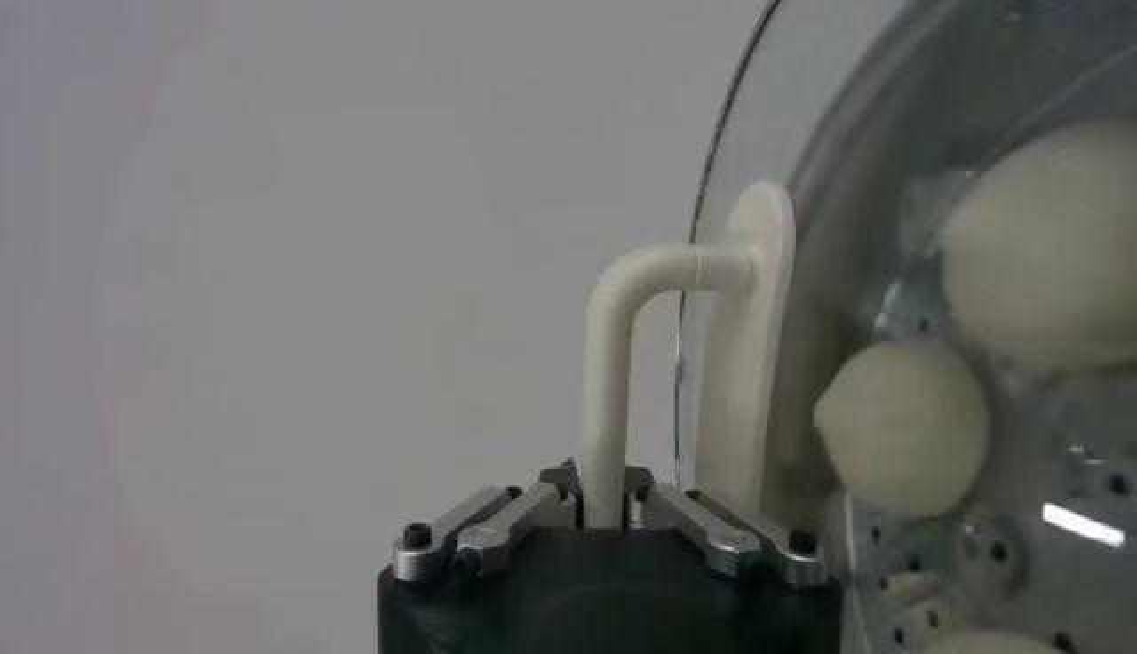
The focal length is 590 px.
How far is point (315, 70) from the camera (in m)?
0.466
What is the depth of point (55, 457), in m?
0.502
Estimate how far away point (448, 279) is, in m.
0.491
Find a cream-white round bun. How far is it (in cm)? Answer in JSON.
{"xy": [901, 422], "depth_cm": 24.2}
